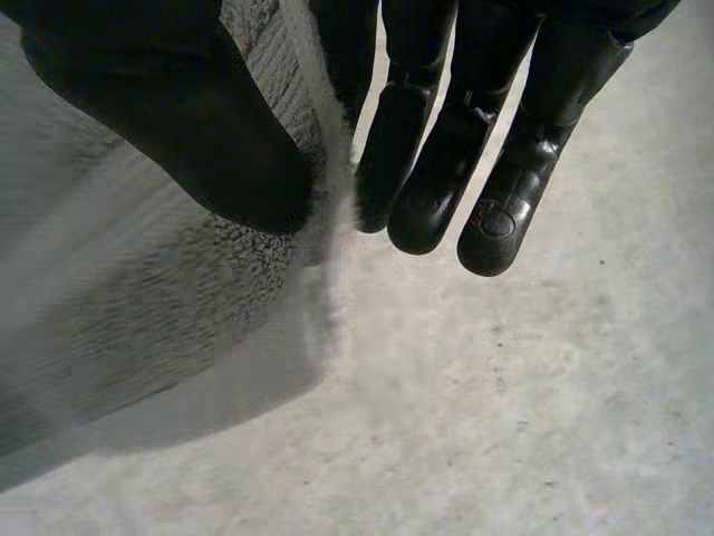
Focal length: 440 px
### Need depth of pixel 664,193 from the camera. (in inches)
Approx. 32.9 in.

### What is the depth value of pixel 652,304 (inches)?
Approx. 31.3 in.

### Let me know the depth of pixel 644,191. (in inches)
Approx. 32.3 in.

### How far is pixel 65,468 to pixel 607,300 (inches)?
Approx. 32.4 in.

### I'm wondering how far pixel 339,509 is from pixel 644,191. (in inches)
Approx. 30.3 in.

